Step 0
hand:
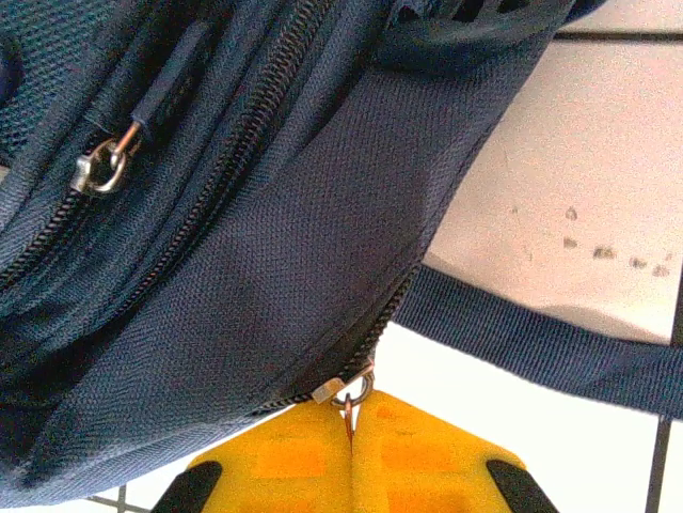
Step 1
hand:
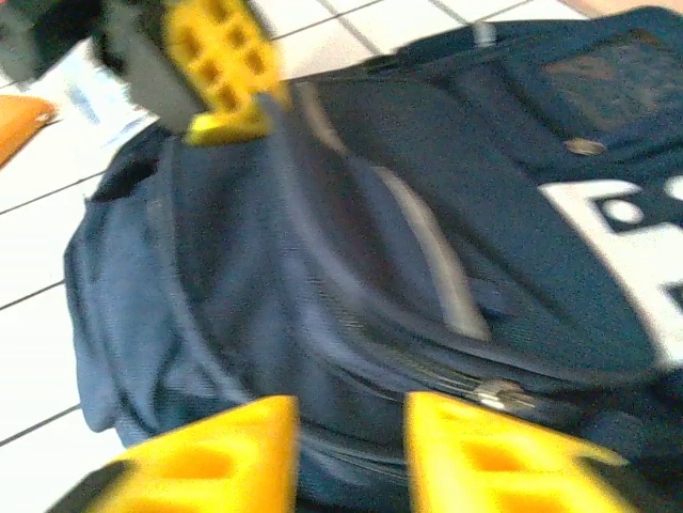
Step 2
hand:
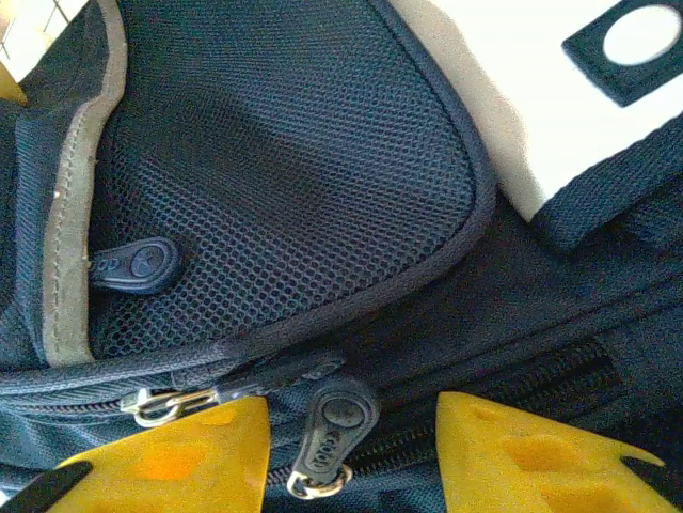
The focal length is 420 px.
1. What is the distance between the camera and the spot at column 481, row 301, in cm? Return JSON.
{"value_cm": 10.2}
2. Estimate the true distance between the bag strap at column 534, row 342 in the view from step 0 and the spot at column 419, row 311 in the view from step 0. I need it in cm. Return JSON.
{"value_cm": 4.0}
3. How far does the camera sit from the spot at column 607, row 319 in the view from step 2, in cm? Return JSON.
{"value_cm": 9.5}
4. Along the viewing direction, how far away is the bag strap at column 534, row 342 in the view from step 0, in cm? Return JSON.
{"value_cm": 14.4}
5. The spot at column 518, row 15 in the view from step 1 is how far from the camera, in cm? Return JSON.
{"value_cm": 42.7}
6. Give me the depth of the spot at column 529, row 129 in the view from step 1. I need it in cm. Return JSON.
{"value_cm": 26.4}
